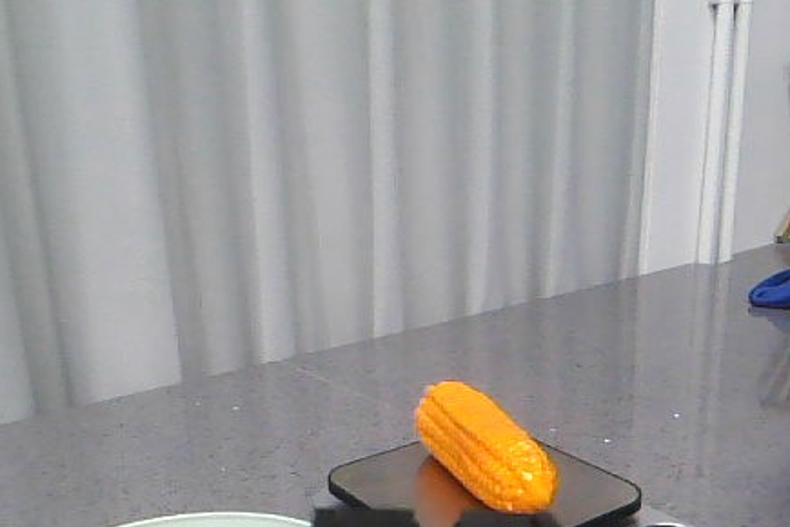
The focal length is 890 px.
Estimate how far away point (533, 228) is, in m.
1.026
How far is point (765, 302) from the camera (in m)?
0.986
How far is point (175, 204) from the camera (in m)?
0.766
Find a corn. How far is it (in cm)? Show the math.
Pixel: (473, 437)
Opposite edges: (456, 478), (512, 421)
Span in pixels = sqrt((512 - 456)**2 + (478 - 421)**2) = 80 px
Actual span ~ 4.4 cm
Depth = focal length * actual span / span in pixels = 890 * 4.4 / 80 = 49.0 cm
